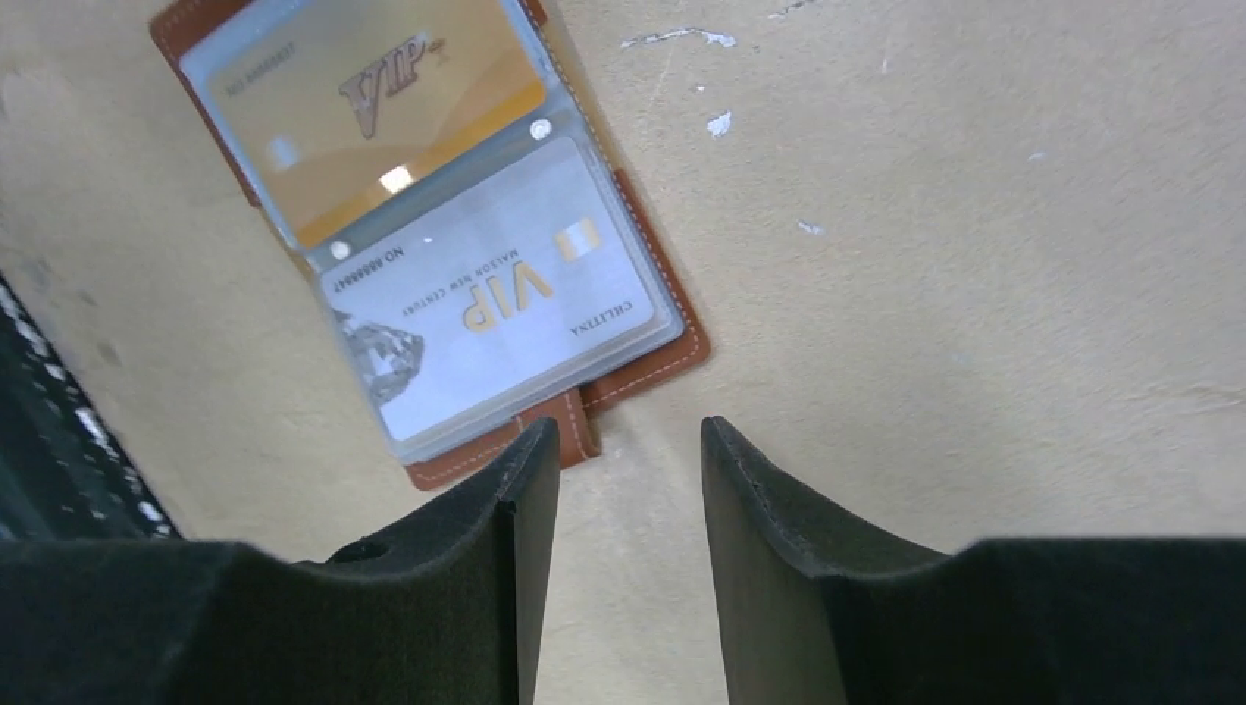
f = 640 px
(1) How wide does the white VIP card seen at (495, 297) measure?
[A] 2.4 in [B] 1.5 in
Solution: [A]
